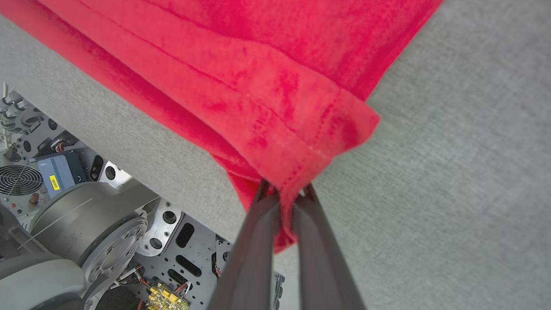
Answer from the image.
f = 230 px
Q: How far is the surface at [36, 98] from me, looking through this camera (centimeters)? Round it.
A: roughly 17 centimeters
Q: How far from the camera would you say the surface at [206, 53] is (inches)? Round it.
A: roughly 4 inches
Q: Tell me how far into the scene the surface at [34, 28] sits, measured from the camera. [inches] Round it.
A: roughly 5 inches
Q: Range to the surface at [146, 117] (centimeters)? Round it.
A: roughly 14 centimeters
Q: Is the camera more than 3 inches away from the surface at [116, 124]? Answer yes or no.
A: yes
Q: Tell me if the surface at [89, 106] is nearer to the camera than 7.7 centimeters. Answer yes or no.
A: no
